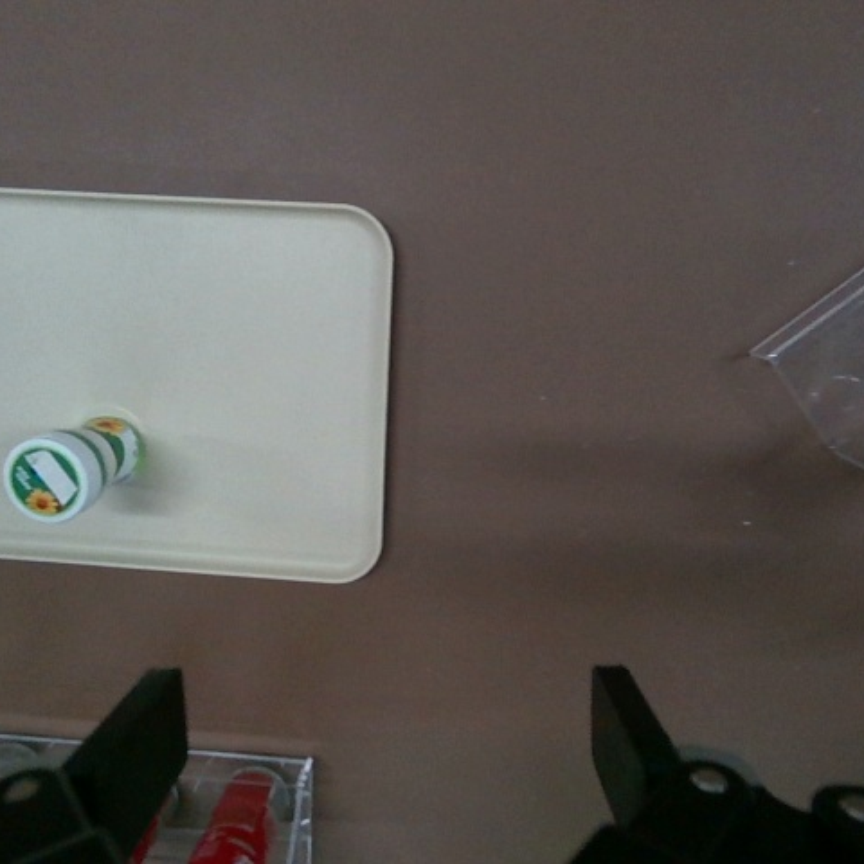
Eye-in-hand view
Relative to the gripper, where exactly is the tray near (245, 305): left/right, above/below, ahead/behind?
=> I can touch the tray with my fingertips by moving 12.4 cm left, 9.9 cm up and 34.3 cm forward.
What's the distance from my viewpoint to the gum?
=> Relative to the camera, the gum sits at a depth of 42.7 cm.
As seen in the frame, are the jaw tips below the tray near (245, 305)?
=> Yes.
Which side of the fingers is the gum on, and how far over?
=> The lateral move that lines the hand up with the gum is 21.8 cm left.
